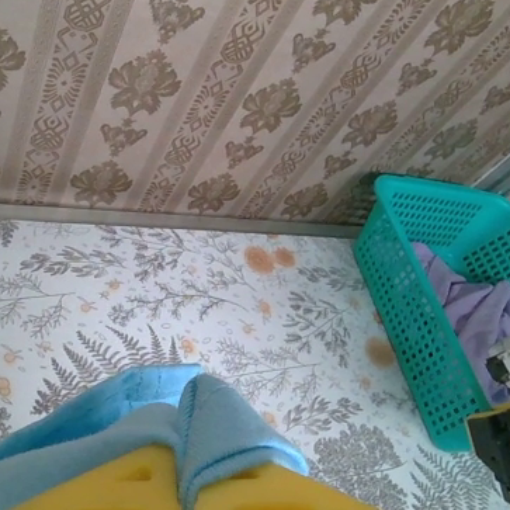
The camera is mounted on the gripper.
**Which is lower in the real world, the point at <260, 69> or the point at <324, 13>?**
The point at <260, 69>

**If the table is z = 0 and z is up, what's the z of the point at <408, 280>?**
About 71 millimeters

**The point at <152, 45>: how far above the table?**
About 199 millimeters

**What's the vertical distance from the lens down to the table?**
About 445 millimeters

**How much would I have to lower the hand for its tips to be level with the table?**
About 357 millimeters

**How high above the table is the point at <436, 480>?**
About 0 millimeters

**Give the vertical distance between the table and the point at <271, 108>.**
About 158 millimeters

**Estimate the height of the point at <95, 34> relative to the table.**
About 197 millimeters

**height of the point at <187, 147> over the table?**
About 92 millimeters

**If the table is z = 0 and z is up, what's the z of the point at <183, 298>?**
About 0 millimeters

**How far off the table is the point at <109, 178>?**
About 34 millimeters

